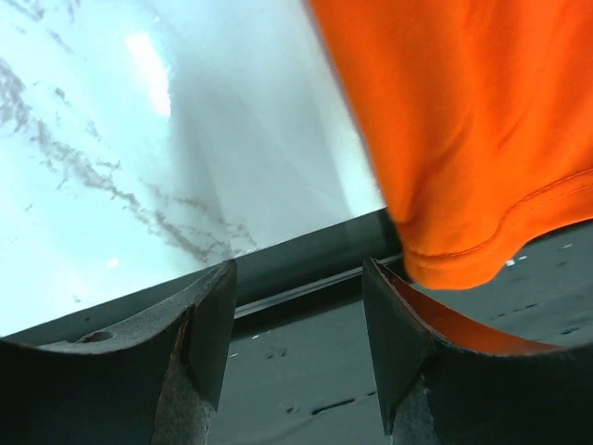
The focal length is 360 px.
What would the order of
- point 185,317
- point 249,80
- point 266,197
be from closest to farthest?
point 185,317 < point 249,80 < point 266,197

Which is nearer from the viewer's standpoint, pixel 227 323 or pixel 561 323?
pixel 227 323

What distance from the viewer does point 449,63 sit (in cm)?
11.2

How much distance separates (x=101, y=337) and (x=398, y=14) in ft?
0.373

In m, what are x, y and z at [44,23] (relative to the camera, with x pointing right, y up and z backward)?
(-0.071, 0.056, -0.100)

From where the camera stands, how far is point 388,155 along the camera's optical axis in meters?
0.127

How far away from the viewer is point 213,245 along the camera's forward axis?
0.140m

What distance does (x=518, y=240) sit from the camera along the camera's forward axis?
152mm

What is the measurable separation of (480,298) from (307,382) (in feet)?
0.303

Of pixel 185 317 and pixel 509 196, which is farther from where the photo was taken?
pixel 509 196

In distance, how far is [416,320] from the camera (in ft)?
0.289

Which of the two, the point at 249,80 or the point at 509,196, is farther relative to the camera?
the point at 509,196

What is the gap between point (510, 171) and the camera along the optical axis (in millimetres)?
134

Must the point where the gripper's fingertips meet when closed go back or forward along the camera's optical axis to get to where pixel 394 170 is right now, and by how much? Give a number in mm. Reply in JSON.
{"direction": "back", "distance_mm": 20}

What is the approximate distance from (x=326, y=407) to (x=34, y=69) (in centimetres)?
18.7

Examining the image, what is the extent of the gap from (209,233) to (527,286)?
0.477 ft

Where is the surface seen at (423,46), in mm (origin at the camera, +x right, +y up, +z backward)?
(37, 54, -109)

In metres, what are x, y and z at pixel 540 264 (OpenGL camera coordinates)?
(0.108, -0.018, -0.162)

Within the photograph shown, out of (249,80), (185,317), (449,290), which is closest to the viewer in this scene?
(185,317)

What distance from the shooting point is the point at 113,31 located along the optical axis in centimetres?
10.2

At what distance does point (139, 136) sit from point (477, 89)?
112 mm

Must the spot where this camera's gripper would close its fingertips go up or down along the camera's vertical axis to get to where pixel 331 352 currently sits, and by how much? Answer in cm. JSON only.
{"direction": "down", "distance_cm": 4.3}

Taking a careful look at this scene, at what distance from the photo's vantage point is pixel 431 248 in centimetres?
14.2

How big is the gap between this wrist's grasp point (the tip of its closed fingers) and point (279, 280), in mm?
10

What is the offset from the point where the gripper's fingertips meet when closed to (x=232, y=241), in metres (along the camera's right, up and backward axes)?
(-0.025, 0.012, 0.009)

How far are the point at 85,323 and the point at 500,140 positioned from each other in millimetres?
178

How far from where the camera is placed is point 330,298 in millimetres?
161
